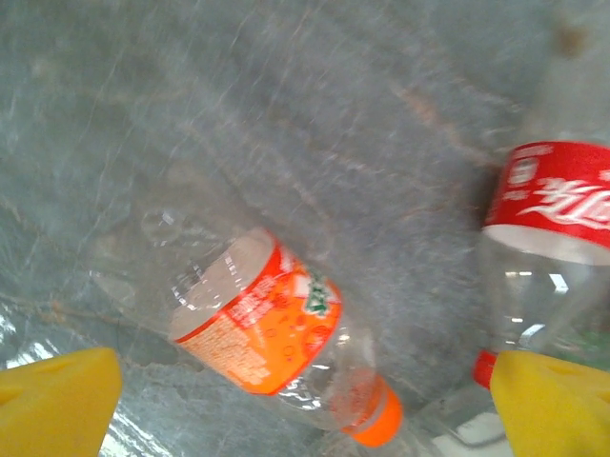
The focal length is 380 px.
**Do you need to move left to be aligned with the red-label bottle located at x=548, y=205?
a) No
b) Yes**
a

**In the wrist camera, up or down from the end effector centerline, how far is the red-label bottle located at x=548, y=205?**
0.6cm up

**Left/right offset of the orange-label bottle located at x=273, y=329 with respect to the end effector?**
1.2cm to the left

